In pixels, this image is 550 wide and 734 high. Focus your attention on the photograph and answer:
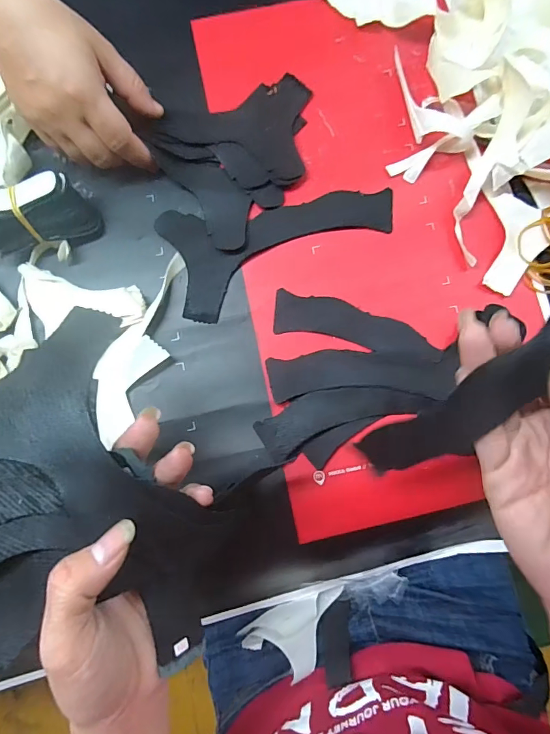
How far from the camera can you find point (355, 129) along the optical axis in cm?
35.8

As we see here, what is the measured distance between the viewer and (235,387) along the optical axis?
33.1cm

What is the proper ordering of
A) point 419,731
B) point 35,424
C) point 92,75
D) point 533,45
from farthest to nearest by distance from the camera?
point 533,45
point 92,75
point 419,731
point 35,424

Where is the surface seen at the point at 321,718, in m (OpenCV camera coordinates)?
(0.033, 0.247, 0.298)

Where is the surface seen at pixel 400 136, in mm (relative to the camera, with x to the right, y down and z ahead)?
(105, -193, 355)

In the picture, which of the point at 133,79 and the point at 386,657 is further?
the point at 386,657

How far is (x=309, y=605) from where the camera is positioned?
394mm

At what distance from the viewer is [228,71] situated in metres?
0.359

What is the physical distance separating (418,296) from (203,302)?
6.70 inches

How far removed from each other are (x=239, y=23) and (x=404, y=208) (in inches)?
8.52

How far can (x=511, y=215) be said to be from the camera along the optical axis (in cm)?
33.9

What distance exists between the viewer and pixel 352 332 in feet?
1.092

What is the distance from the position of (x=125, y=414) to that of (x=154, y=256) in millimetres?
127

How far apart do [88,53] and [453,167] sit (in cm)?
28.4

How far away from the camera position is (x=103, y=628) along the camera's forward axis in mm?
185

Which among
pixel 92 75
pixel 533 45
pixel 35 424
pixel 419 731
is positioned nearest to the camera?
pixel 35 424

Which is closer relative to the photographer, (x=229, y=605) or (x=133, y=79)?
(x=133, y=79)

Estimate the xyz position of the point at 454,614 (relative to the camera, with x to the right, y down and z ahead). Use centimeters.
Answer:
(16.7, 23.0, 39.5)

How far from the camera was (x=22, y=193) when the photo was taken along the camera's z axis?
306mm

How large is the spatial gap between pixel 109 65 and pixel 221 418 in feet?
0.874

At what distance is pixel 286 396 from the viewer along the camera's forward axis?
0.320 m

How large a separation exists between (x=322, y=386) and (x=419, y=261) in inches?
5.15

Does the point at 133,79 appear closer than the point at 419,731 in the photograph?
No
